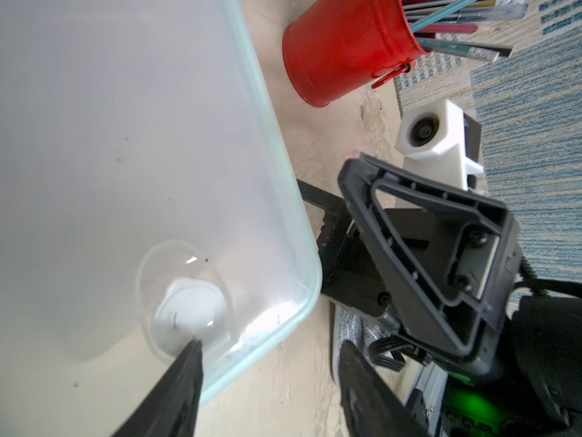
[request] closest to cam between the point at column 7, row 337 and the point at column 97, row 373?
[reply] point at column 7, row 337
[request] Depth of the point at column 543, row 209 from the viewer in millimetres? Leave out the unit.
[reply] 428
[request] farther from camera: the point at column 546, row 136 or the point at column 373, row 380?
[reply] point at column 546, row 136
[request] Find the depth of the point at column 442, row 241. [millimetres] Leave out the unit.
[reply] 128
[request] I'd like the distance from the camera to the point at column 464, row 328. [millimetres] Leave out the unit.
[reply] 111
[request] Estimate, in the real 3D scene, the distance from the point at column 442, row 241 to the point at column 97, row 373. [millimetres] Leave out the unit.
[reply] 200
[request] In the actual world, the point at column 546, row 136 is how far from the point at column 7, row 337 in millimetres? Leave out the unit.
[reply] 622
